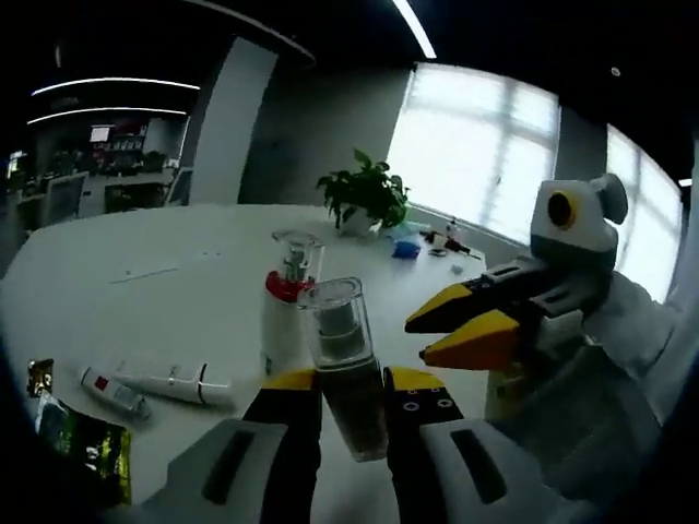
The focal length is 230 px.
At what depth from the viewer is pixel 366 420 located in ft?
0.306

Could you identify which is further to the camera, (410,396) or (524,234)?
(524,234)

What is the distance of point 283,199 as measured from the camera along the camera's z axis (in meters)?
3.083

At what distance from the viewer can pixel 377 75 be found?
218.3 cm

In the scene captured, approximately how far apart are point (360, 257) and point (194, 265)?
1.586 feet

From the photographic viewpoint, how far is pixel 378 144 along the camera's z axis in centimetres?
235.7

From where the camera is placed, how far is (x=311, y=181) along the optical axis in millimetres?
2820

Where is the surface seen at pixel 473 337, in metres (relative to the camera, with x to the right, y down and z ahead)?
(0.054, 0.034, 0.091)

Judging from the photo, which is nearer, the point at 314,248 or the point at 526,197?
the point at 314,248

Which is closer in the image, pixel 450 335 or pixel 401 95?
pixel 450 335

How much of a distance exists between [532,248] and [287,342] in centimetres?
23.1

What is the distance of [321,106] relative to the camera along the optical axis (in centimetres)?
260.5

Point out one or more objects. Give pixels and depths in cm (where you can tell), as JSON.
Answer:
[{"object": "green foil sachet", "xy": [82, 437]}, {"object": "potted plant", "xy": [364, 194], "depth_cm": 89.7}, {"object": "red-collared bottle", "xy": [289, 300], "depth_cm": 18.0}, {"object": "clear-capped pump bottle", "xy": [342, 360]}, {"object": "white desk", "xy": [164, 262], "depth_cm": 37.3}]

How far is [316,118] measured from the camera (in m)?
2.665

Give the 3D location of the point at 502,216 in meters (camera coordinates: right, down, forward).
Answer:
(1.469, -0.450, 1.909)

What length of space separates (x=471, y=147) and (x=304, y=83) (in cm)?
259.9

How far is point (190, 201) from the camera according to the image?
7.052 feet

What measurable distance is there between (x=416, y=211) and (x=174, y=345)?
235.2 centimetres
